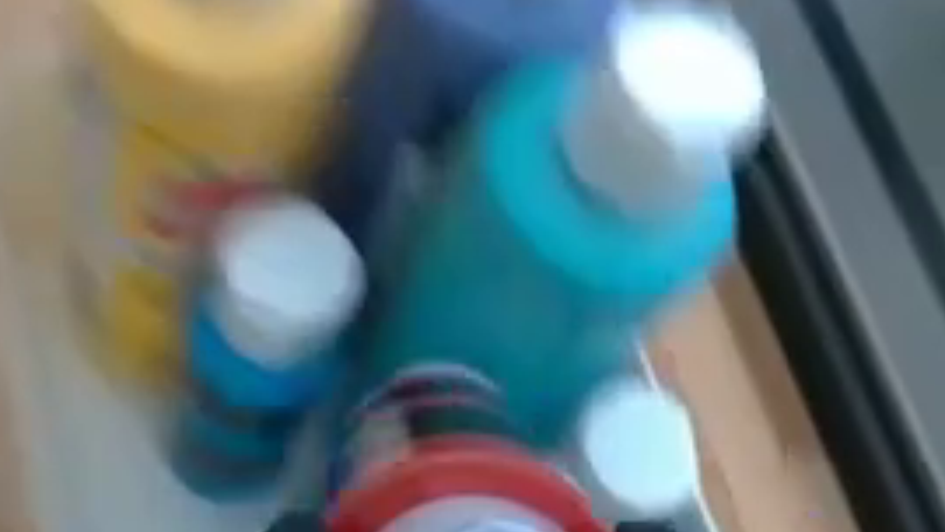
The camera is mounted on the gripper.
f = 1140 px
Centring the white cap near 670,103 horizontally in the frame: does it need to travel right or left?
Answer:
Left
Does the white cap near 670,103 come in narrower than 40 mm? Answer yes or no.
Answer:
Yes
If the robot picked up the blue bottle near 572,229, which way would it have to carry it in the image to reach the white cap near 670,103, down or up?
Answer:
Up
